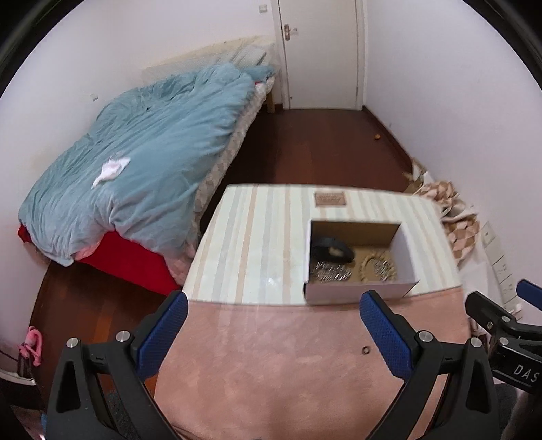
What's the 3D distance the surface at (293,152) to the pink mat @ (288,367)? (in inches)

56.9 inches

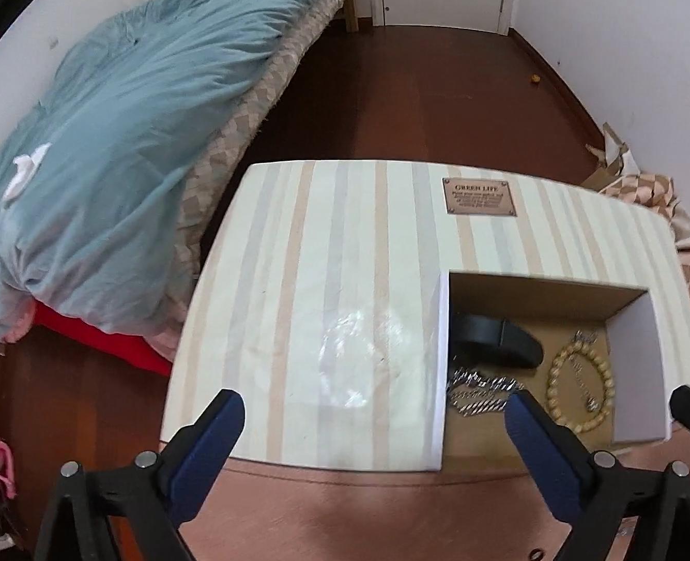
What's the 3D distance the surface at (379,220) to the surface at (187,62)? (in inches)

14.4 inches

